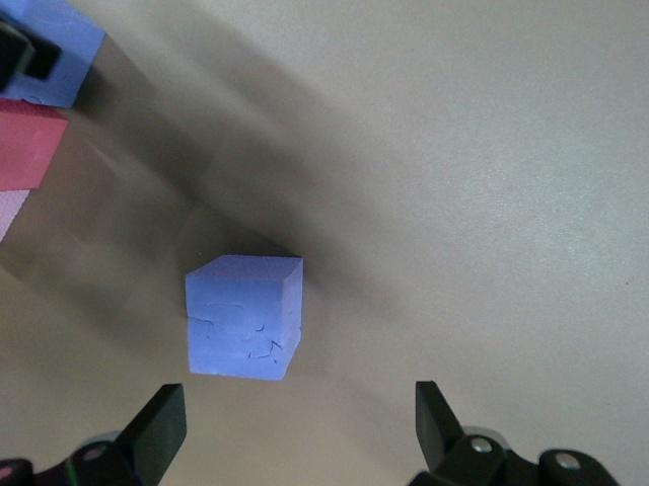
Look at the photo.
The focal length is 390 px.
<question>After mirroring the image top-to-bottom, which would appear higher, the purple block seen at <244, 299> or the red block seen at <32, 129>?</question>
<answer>The purple block.</answer>
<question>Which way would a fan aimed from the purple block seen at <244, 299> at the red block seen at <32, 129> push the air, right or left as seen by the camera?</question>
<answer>Left.</answer>
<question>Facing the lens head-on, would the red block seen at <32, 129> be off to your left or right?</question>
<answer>Right.</answer>
